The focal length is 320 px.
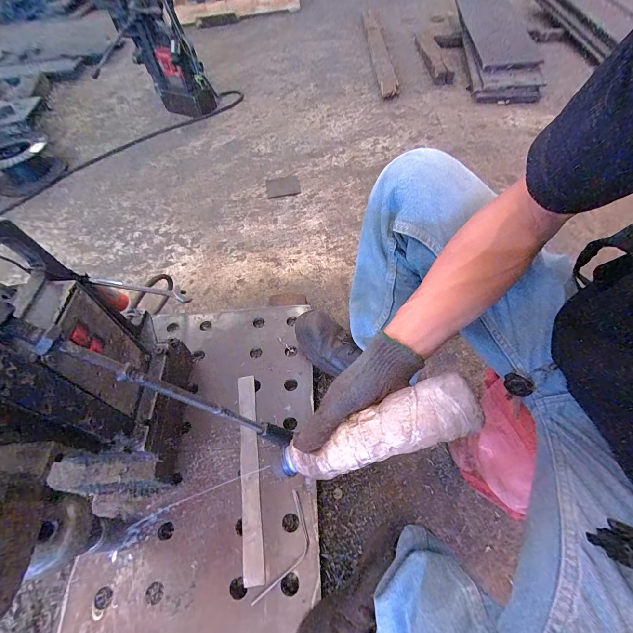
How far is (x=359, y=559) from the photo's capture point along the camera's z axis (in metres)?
0.537

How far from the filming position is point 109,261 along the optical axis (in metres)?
1.003

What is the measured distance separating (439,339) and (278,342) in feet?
1.304

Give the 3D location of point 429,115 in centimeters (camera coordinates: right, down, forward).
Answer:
(51.8, -91.7, 146.0)

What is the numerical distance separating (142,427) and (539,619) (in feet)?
1.608

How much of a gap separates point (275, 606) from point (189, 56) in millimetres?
1858

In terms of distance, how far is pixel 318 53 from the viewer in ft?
6.630

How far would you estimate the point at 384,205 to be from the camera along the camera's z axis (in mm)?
419

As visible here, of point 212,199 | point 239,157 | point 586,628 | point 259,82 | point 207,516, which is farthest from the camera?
point 259,82

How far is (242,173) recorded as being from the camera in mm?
1252

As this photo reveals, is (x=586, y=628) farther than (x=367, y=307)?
No

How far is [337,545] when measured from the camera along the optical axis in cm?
54.2

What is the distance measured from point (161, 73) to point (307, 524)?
5.770 feet

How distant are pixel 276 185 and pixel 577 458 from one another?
1.138m

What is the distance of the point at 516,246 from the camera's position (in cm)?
33.3

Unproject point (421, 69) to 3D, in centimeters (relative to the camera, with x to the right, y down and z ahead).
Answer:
(59.3, -139.7, 180.8)

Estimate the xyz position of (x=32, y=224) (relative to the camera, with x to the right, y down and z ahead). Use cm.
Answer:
(-101.0, -32.7, 113.5)

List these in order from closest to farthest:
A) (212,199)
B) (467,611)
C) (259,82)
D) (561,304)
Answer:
(467,611), (561,304), (212,199), (259,82)

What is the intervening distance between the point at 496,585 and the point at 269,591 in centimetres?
36.1

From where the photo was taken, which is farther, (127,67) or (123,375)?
(127,67)

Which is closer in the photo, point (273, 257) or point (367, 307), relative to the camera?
point (367, 307)

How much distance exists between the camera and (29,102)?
57.54 inches

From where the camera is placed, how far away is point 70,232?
3.587ft
